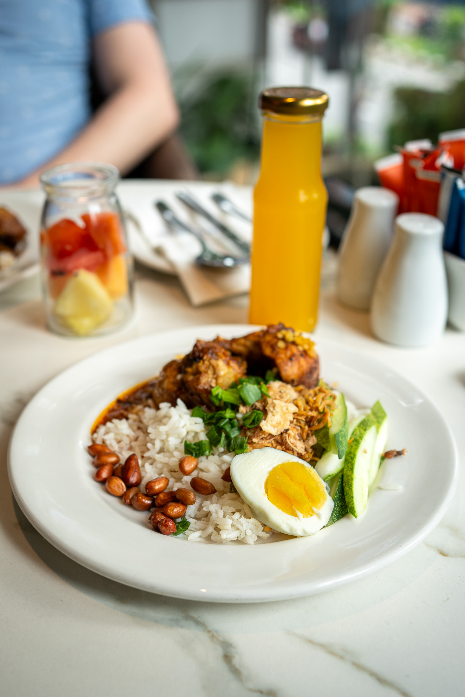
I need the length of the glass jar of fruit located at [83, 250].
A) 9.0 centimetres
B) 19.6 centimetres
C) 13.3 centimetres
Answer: C)
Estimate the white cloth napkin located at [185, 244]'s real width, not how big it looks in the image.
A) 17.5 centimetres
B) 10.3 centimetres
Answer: B)
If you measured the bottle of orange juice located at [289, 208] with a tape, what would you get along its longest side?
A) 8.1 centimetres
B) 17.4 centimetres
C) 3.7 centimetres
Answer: B)
